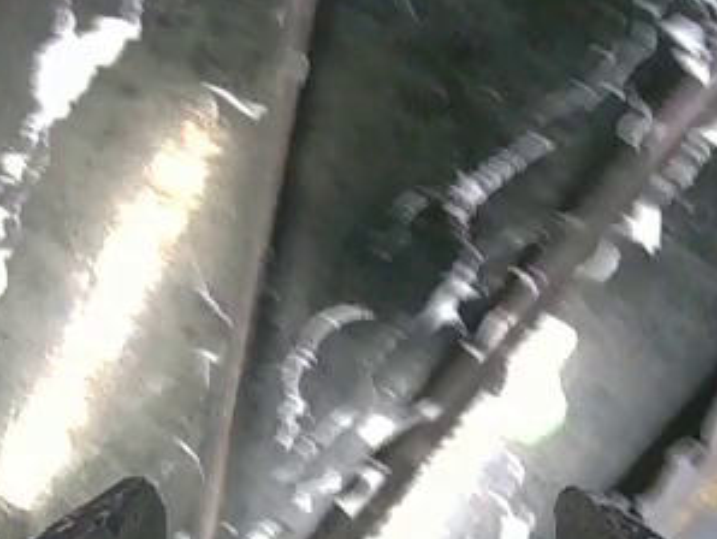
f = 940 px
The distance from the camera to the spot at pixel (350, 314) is 8.9 in.
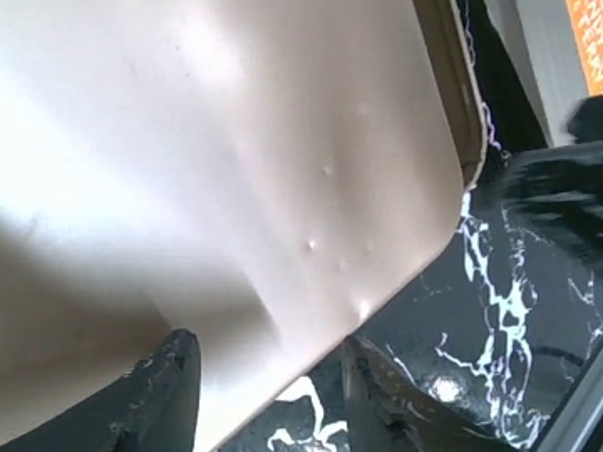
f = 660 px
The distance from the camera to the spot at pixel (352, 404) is 5.1 in.
